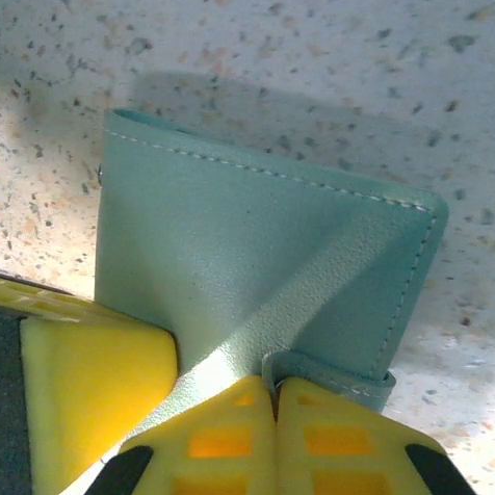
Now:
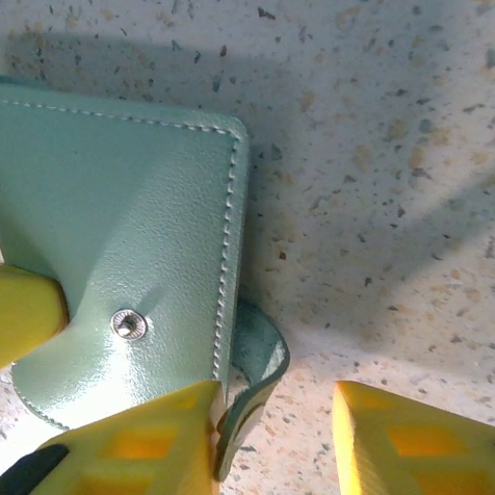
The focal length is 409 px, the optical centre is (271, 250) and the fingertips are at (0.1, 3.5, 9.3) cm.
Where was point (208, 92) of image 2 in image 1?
[422, 145]
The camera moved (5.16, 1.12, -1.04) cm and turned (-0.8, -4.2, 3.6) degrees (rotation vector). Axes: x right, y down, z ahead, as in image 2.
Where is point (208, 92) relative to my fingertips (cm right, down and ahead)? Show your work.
Match in image 1: (422, 145)
Lens distortion: small
With the camera's turn undone = (422, 145) rotated by (0.8, 4.2, -3.6) degrees = (450, 125)
Parallax in x = 450 - 208 = 242 px
Pixels from centre = 450 - 271 = 179 px
Depth = (focal length × move right - pixels from centre × move ahead) / parallax = (409 × 5.16 - 179 × (-1.04)) / 242 = (2110.44 - (-186.16)) / 242 = 2296.6 / 242 = 9.5 cm
Right of the camera = (x - centre x) × depth / focal length = (208 - 271) × 9.5 / 409 = -1.5 cm
Down from the camera = (y - centre y) × depth / focal length = (92 - 250) × 9.5 / 409 = -3.7 cm
Offset = (right, down, depth) - fingertips = (-1.5, -3.7, 9.5) - (0.1, 3.5, 9.3) = (-1.6, -7.2, 0.2) cm
If I closed now, would that point be between the fingertips? no
